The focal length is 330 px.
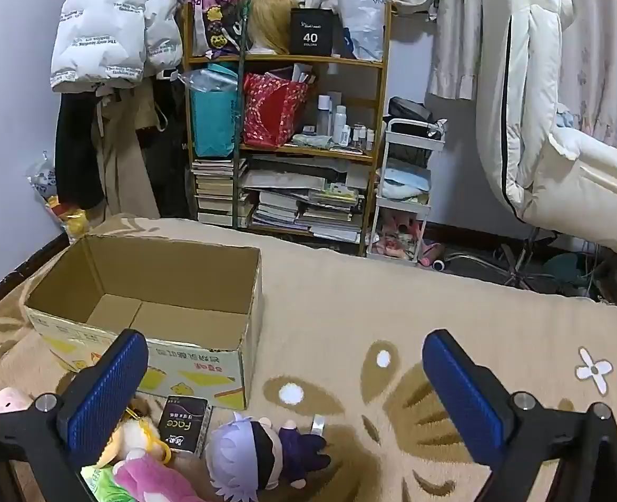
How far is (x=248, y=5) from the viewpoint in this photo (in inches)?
32.84

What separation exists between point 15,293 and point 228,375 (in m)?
0.464

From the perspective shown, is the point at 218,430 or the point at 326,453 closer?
the point at 218,430

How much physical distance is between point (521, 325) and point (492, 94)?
1.918 ft

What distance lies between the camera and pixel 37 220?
0.987 m

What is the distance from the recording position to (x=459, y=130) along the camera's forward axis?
1174 millimetres

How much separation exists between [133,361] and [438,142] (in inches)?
40.28

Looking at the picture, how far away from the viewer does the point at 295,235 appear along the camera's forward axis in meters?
1.278

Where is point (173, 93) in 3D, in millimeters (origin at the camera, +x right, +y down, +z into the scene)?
(-538, -635, 1120)

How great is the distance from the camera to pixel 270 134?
1052 mm

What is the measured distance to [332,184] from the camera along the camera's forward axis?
118.7 cm

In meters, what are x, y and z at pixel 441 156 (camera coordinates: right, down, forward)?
(0.571, -0.394, 1.257)

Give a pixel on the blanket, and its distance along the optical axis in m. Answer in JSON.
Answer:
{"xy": [393, 310], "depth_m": 0.459}

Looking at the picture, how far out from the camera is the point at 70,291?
321 mm

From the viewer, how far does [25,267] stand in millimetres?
954

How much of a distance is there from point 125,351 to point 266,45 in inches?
44.30

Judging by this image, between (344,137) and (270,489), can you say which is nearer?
(270,489)

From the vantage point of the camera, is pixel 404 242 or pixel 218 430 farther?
pixel 404 242
